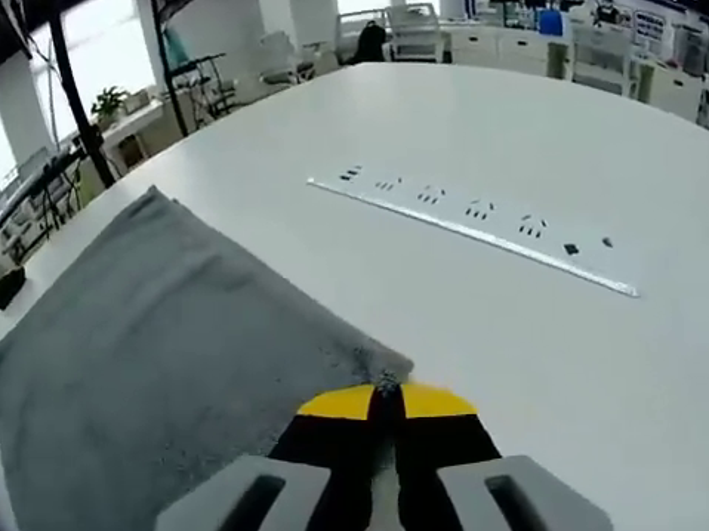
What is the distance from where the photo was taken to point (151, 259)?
0.781 ft

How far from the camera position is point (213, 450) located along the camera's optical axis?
4.65 inches

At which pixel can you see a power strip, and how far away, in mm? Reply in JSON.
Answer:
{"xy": [472, 234], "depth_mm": 200}

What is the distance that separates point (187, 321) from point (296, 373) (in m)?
0.090

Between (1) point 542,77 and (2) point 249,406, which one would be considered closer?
(2) point 249,406

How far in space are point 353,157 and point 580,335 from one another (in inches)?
10.51

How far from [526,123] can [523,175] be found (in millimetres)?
145

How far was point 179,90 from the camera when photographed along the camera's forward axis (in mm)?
1736

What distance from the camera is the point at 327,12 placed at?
10.864 ft

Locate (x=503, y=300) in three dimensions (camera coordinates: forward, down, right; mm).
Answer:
(158, 20, 81)

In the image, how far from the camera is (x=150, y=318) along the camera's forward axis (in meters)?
0.187

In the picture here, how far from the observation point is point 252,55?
3812mm

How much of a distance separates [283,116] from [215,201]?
269 mm

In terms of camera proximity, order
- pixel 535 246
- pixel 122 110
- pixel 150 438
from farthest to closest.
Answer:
pixel 122 110
pixel 535 246
pixel 150 438

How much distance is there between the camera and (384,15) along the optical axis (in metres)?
2.050

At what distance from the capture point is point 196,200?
0.318m

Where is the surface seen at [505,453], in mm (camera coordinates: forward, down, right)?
(103, 80, 61)

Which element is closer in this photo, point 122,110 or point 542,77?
point 542,77
